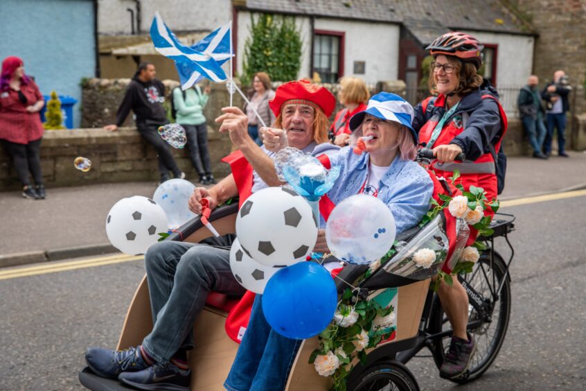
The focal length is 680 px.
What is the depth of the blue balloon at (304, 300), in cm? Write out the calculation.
Edges: (301, 261), (301, 340)
Physical size ≈ 28.5 cm
Apparent size = 340 - 261 = 79 px
Depth = focal length × physical size / apparent size = 680 × 28.5 / 79 = 245.3 cm
